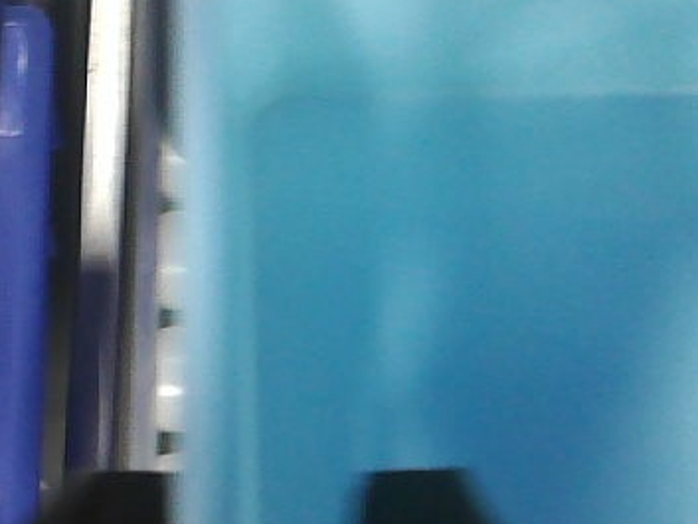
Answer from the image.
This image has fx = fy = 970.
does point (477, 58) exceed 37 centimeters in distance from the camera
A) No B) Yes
A)

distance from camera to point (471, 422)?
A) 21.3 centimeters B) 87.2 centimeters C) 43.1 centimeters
A)

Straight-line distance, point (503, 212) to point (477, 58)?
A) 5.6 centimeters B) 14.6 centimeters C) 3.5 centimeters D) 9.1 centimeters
C)

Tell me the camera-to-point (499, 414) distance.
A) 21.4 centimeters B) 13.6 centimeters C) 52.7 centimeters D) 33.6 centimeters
A)

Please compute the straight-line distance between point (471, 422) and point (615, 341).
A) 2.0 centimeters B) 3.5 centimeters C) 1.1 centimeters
B)

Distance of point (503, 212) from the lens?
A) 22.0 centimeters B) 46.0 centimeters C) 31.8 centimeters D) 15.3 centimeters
A)

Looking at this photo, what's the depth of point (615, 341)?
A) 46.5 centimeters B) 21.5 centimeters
B)

